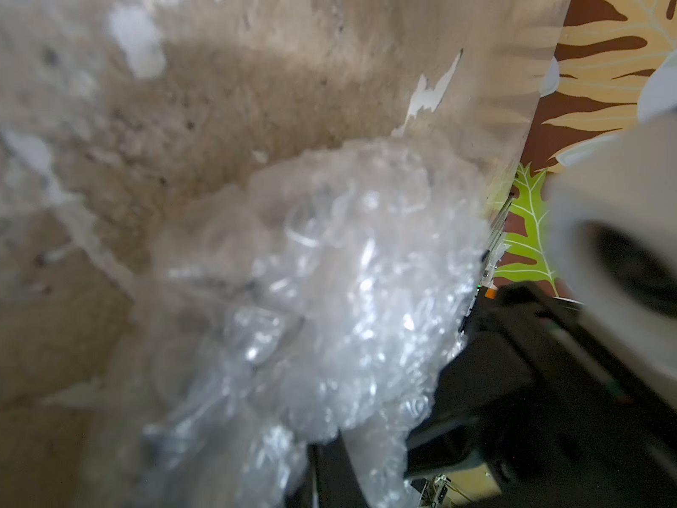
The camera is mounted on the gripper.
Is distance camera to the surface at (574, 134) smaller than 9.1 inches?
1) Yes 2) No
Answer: 2)
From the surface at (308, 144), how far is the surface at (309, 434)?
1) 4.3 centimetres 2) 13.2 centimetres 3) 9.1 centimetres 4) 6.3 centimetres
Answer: 4)
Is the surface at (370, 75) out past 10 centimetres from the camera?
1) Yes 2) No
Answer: 2)
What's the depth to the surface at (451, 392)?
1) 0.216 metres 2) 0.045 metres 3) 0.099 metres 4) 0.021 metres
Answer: 3)
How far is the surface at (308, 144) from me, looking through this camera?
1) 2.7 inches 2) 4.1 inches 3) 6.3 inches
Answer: 1)
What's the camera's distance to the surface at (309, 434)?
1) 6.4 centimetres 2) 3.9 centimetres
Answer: 1)
